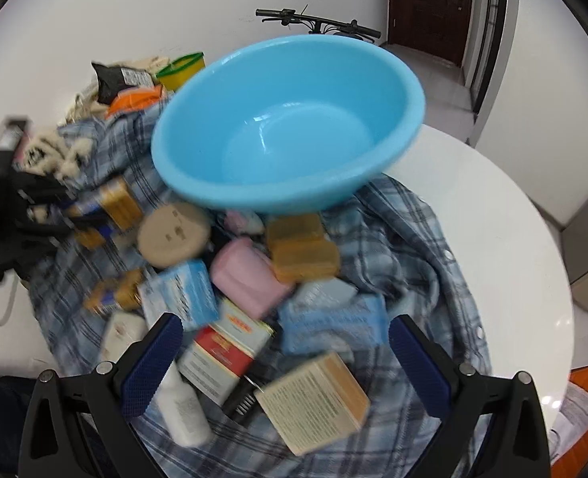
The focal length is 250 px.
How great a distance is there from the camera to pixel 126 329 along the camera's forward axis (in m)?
0.208

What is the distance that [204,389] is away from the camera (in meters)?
0.181

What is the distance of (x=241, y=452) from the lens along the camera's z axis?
164mm

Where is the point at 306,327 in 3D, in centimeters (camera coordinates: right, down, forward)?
(1.0, 6.5, 17.2)

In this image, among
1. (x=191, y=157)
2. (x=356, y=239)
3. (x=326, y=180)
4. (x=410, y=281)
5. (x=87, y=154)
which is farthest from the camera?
(x=87, y=154)

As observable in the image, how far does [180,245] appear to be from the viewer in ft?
0.710

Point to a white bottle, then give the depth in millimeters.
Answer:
(183, 409), 158 millimeters

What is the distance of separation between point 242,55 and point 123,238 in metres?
0.316

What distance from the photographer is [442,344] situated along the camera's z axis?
18.2cm

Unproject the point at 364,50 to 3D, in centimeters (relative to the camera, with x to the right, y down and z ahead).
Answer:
(9.4, -24.4, 24.0)

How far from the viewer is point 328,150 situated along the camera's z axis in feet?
1.059

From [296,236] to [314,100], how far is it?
24.3cm

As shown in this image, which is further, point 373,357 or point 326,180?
point 373,357

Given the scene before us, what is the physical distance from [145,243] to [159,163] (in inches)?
3.27

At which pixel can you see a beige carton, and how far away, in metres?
(313, 401), 0.136 metres

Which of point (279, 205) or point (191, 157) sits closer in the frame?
point (279, 205)

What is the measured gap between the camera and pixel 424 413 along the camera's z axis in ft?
0.498

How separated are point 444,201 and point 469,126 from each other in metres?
2.052

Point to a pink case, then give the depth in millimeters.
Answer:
(245,277), 214 millimeters

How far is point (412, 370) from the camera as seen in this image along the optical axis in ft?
0.264

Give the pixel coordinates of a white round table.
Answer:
(505, 237)
